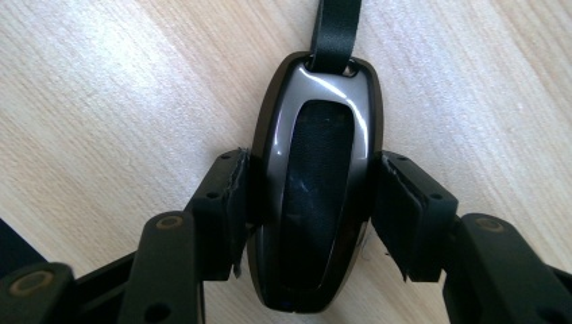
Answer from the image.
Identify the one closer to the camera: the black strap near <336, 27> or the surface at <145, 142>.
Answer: The black strap near <336, 27>.
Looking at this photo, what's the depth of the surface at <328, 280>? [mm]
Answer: About 89 millimetres.
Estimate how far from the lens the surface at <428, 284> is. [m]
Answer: About 0.121 metres.
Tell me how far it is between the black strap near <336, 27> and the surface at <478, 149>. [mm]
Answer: About 74 millimetres.
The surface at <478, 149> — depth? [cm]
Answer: About 11.0 centimetres.
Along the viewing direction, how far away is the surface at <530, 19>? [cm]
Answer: About 10.1 centimetres.
